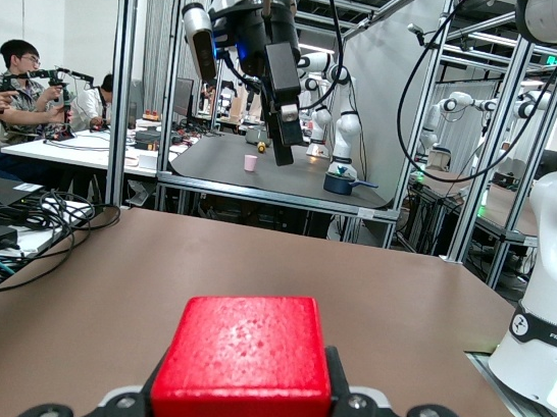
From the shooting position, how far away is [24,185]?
127.1 cm

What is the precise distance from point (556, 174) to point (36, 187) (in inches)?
55.48

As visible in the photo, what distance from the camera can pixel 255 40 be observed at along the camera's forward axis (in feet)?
1.60

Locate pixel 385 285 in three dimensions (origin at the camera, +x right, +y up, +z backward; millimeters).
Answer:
(304, -222, -1126)

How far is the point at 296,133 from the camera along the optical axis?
0.48 meters

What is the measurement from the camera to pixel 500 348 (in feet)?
2.56

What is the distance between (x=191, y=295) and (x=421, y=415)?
0.80 meters

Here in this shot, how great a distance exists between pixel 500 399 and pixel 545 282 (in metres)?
0.23

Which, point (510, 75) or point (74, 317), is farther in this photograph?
point (510, 75)

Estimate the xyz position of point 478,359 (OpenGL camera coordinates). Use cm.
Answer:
(42.4, -32.0, -82.6)

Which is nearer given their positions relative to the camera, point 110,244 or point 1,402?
point 1,402

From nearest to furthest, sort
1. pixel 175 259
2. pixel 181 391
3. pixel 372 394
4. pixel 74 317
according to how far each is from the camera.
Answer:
pixel 181 391 < pixel 372 394 < pixel 74 317 < pixel 175 259

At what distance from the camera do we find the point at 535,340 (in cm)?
70.7

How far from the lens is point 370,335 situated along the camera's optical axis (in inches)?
32.85

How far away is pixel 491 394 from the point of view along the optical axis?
2.336 feet

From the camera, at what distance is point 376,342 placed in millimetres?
815

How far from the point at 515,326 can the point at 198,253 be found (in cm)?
76.9

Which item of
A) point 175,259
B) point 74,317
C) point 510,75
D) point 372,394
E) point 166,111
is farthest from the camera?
point 166,111

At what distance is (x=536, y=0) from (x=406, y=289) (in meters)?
0.77

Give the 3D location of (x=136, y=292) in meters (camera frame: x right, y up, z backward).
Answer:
(-0.301, -0.177, -0.829)

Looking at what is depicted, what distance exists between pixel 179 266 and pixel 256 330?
0.91 metres

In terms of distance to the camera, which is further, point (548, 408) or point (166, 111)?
point (166, 111)

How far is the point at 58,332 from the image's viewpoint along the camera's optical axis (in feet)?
2.14
